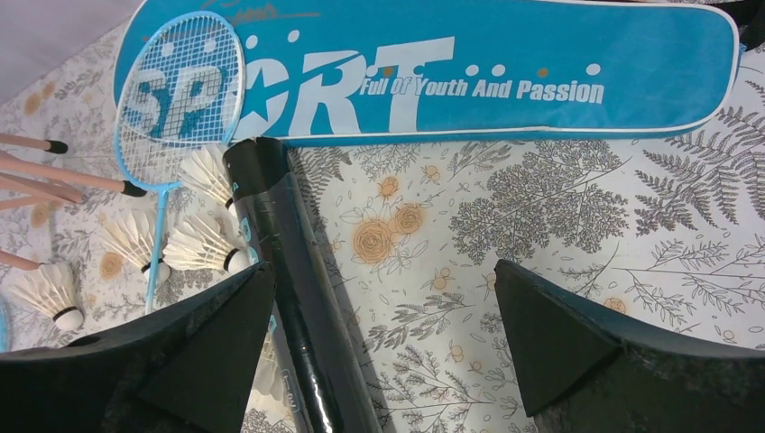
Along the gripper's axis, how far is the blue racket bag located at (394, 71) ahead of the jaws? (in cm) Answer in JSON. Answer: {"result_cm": 29}
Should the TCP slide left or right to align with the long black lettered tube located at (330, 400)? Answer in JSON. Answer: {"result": "left"}
